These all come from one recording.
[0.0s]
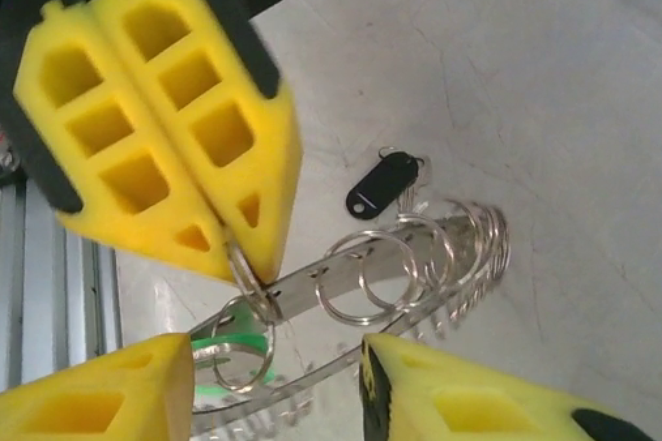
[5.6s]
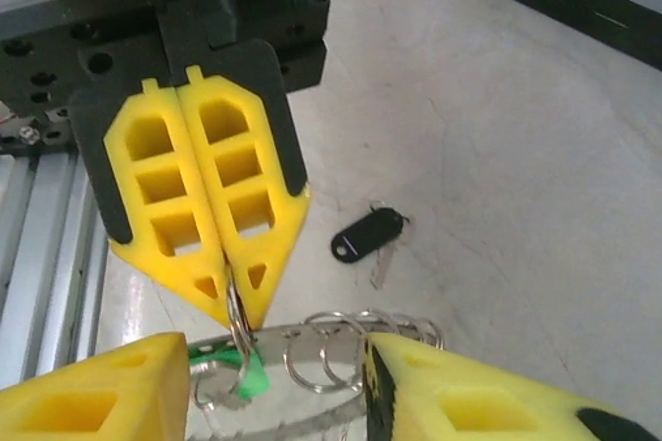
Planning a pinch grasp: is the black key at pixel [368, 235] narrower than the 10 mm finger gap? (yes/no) No
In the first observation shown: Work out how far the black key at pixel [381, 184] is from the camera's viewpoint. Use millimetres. About 291 mm
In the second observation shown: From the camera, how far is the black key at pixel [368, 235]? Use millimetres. About 313 mm
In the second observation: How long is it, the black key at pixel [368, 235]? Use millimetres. About 49 mm
